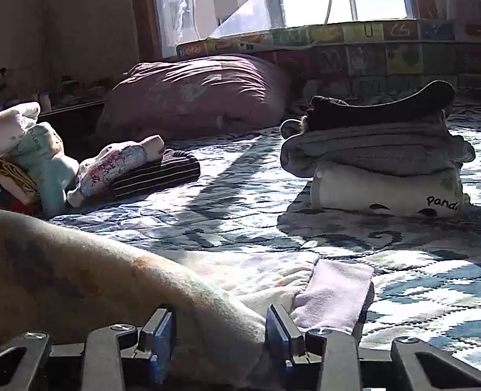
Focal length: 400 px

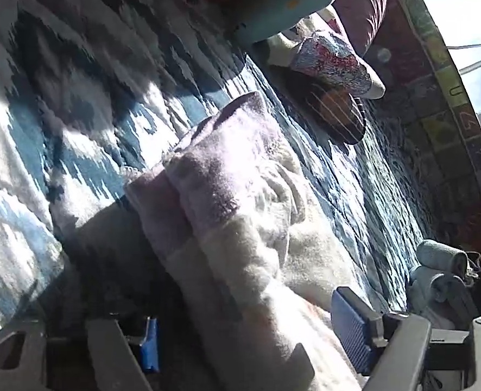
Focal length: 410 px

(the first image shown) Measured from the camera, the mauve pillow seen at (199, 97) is 1.39 meters away.
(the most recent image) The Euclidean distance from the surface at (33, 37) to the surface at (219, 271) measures 0.11 meters.
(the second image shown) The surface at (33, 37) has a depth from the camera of 0.14 meters.
